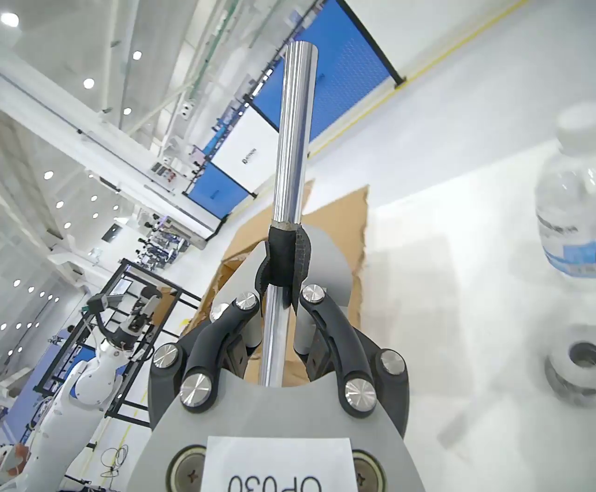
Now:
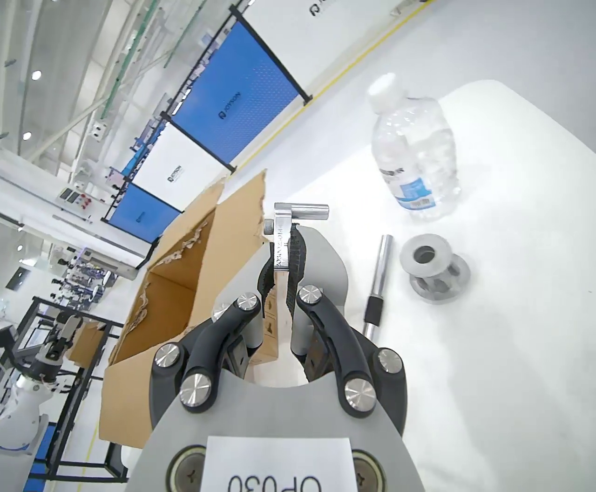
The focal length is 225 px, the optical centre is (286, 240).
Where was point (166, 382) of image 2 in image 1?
on the gripper
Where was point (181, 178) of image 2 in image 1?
[254, 161]
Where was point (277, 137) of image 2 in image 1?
[354, 124]
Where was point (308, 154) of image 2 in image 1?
[388, 146]
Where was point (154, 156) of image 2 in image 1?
[233, 138]
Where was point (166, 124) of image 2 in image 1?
[248, 107]
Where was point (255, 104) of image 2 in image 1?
[335, 87]
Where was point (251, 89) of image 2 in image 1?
[333, 72]
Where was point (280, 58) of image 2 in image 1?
[369, 37]
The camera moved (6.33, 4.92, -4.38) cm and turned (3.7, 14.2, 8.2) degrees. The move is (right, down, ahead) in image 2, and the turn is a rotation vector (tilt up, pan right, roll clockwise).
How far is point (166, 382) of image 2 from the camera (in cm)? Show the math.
Same point in image 1: it moves with the camera, so can't triangulate
Estimated depth ≈ 6.6 cm
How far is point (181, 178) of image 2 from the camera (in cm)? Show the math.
Same point in image 1: (254, 161)
Lens distortion: small
Without the rotation = (254, 161) rotated by (-3.7, -14.2, -8.2) degrees = (184, 181)
Disparity in x = 184 - 181 = 3 px, too small to triangulate
Estimated depth ≈ 355.2 cm
